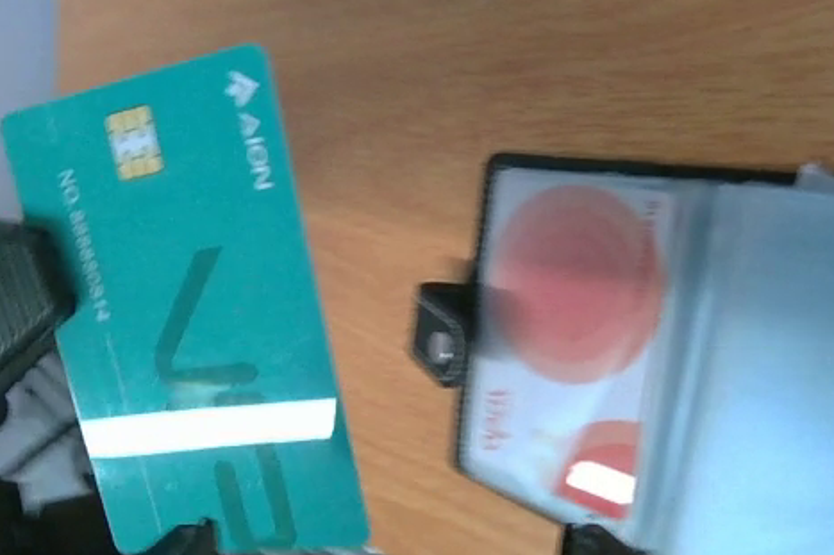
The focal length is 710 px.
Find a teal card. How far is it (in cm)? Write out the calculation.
Location: (158, 173)
Edge pixels: (130, 79), (254, 550)
Apparent size = sqrt((254 - 130)**2 + (550 - 79)**2) = 487 px
Actual size ~ 8.2 cm
Distance from the camera = focal length * actual size / apparent size = 710 * 8.2 / 487 = 12.0 cm
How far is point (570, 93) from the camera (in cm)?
19.6
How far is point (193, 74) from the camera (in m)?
0.11
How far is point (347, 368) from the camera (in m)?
0.28
